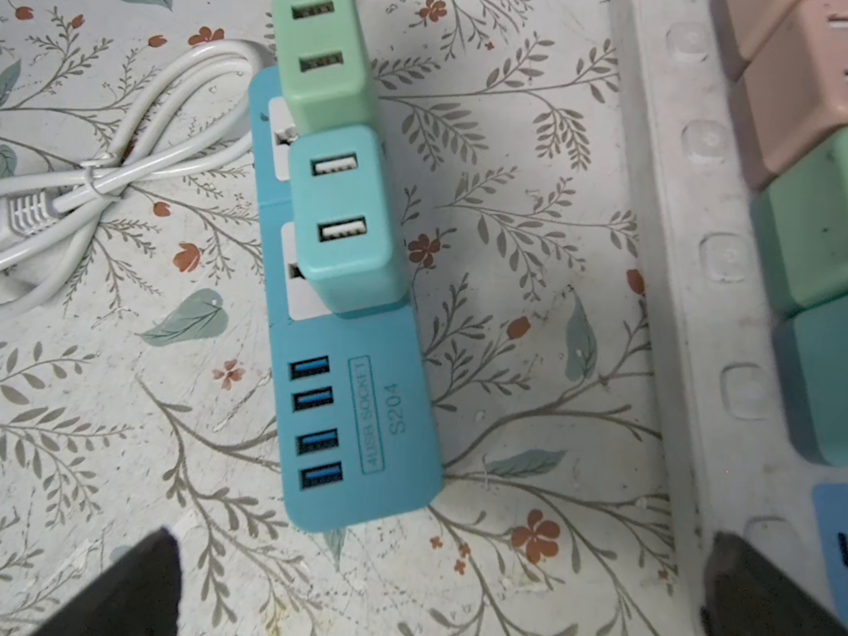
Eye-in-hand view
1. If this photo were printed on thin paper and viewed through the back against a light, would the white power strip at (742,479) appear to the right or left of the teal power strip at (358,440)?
Left
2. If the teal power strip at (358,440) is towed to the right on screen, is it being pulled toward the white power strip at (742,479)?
Yes
